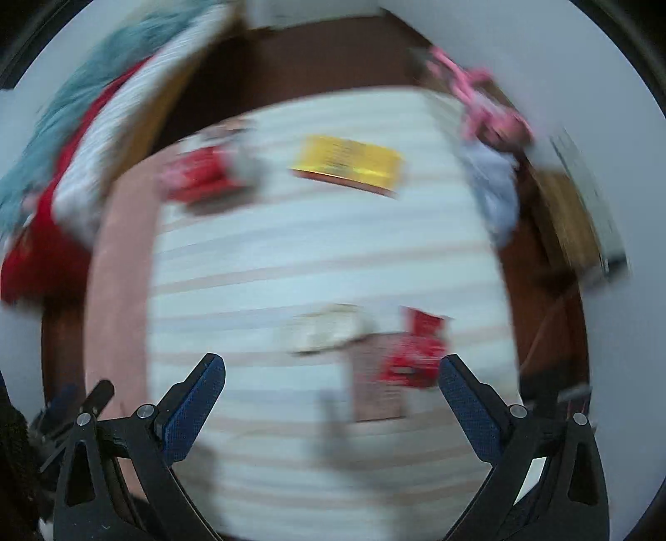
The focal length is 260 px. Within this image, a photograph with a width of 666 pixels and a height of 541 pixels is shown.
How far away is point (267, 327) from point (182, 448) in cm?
17.1

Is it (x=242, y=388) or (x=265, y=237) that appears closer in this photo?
(x=242, y=388)

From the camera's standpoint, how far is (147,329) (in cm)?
25.3

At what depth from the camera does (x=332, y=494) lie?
0.594 ft

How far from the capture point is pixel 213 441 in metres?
0.208

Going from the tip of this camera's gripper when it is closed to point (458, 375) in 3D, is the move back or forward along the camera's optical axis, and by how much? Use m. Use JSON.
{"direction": "back", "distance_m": 0.043}

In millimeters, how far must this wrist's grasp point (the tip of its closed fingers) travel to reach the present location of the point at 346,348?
90

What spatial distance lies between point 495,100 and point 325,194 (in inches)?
34.67

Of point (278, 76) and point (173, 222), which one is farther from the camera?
point (278, 76)

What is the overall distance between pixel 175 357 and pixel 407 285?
253 mm

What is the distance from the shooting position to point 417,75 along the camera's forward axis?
0.864 metres

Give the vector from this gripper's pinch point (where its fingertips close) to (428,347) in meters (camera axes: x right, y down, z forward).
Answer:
(0.072, 0.012, 0.051)

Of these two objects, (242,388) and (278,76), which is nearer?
(242,388)

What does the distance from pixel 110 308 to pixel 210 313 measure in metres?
0.204

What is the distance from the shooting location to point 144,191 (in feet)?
1.045

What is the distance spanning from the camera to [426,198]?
0.785ft

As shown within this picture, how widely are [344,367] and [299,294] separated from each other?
77 mm

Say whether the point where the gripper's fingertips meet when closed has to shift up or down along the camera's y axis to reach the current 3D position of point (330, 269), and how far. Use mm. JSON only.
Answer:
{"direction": "up", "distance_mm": 49}

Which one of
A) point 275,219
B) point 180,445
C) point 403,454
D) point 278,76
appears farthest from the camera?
point 278,76

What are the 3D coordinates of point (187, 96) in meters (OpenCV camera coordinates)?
(-0.917, -1.196, 1.124)

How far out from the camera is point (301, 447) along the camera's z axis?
19.8 centimetres

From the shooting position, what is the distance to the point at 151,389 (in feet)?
0.767

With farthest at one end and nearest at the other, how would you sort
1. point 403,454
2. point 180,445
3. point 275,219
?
point 275,219 → point 403,454 → point 180,445

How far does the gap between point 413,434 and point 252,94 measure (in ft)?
4.722

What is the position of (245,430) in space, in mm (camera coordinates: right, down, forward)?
(-82, 142, 208)

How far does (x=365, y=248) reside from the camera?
23.6 cm

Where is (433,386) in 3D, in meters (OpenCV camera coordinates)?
(0.087, 0.088, 0.195)
